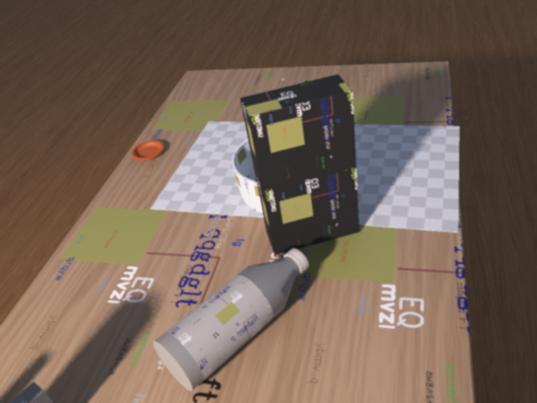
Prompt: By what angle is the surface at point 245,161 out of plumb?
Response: 4°.

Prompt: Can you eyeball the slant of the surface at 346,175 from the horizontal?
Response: 90°.

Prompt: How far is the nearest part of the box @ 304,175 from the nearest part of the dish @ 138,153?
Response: 0.295m.

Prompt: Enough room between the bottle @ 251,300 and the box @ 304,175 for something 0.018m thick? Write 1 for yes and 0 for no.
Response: 1

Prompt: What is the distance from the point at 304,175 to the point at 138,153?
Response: 0.423m.

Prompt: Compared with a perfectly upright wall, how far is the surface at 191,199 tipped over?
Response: 90°.

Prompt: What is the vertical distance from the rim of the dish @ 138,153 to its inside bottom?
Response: 0.007m.

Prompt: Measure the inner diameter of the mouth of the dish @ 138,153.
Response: 0.050m.

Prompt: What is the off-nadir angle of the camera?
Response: 51°.

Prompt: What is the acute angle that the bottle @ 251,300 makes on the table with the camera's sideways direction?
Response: 44°.

